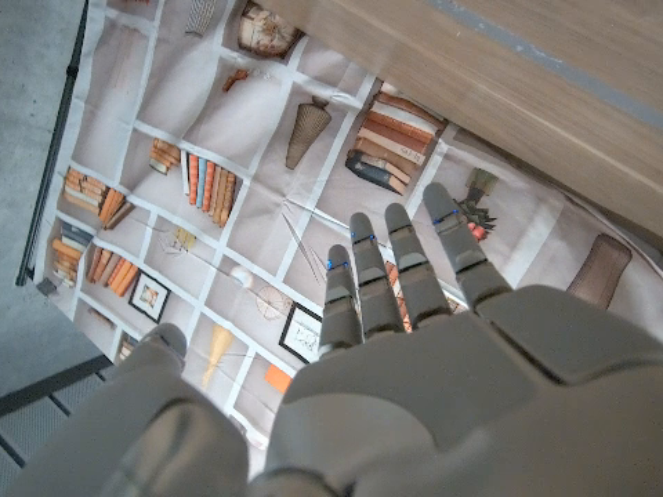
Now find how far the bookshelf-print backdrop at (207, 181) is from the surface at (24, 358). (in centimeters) About 118 centimeters.
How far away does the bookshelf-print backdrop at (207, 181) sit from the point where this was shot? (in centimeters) 68 centimeters or so.
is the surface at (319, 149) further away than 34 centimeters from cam Yes.
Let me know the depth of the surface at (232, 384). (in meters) I'd estimate 0.68 meters.
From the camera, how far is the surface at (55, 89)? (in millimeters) Close to 863 millimeters.
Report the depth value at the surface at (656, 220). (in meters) Estimated at 0.37 meters.
